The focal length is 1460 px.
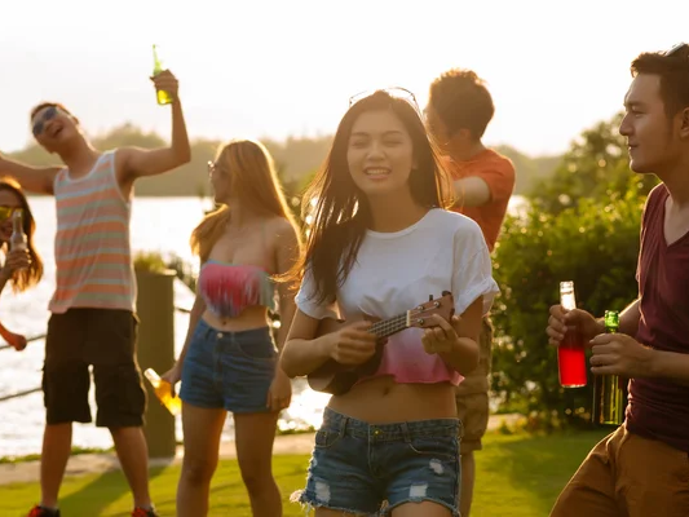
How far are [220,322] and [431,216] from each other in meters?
2.45

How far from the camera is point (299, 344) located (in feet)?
14.5

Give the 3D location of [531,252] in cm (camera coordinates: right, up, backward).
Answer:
(147, 5, -1140)

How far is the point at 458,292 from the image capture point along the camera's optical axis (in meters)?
4.33

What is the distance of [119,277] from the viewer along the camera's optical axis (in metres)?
7.74

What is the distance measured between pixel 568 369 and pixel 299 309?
0.85 metres

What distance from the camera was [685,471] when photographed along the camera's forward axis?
4046 mm

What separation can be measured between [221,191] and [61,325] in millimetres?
1399

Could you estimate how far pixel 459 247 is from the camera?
4.37m

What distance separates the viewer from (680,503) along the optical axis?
160 inches

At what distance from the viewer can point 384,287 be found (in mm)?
4347

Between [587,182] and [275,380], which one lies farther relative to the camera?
[587,182]

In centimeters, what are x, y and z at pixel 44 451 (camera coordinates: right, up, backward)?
(-161, -104, -781)

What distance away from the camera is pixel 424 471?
4.26m

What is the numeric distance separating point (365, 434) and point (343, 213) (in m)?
0.73

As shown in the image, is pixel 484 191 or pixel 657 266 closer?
pixel 657 266

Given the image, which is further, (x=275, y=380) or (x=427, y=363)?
(x=275, y=380)

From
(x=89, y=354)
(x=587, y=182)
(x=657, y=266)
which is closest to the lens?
(x=657, y=266)

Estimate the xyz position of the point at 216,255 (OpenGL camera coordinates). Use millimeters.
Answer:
(-605, 15, -6886)

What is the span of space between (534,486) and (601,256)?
3.12 metres

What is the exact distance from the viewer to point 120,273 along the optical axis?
25.4 feet

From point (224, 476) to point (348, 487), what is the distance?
5.40 meters

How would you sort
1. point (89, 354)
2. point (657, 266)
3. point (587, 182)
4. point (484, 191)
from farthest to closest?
1. point (587, 182)
2. point (89, 354)
3. point (484, 191)
4. point (657, 266)
